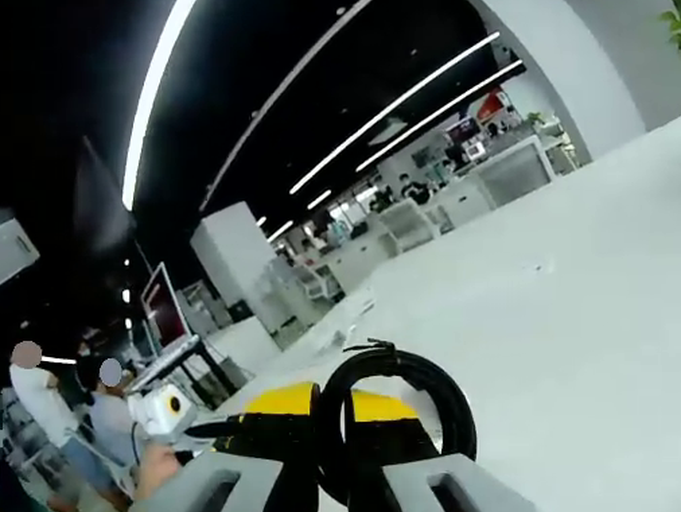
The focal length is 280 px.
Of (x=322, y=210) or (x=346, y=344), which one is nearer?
(x=346, y=344)

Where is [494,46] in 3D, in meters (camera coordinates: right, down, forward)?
(2.439, -3.318, 3.090)

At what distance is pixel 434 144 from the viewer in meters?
4.68

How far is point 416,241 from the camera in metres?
2.48

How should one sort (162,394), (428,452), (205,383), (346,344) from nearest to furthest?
(428,452)
(162,394)
(346,344)
(205,383)

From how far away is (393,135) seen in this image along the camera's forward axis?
482.8 cm

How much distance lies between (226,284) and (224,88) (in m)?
3.32

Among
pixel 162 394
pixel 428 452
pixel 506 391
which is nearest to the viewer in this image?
pixel 428 452

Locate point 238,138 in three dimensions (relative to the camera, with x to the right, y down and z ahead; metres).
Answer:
(-1.296, -1.526, 3.291)

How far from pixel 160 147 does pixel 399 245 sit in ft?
9.16

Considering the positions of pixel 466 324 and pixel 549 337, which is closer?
pixel 549 337

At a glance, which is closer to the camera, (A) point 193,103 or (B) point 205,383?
(B) point 205,383

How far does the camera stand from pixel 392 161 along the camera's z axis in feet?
16.56

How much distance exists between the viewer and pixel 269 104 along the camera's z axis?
286.1cm

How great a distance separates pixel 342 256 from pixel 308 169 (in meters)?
2.36

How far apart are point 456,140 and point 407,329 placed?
5.01m

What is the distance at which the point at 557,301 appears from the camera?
0.28 meters

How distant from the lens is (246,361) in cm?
206.1

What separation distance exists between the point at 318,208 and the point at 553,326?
5.16 m

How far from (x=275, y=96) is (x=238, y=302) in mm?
3327

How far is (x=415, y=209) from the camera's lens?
90.50 inches

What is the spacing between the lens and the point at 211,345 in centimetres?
198.1

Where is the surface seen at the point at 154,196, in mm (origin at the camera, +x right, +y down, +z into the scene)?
(-2607, -864, 3332)
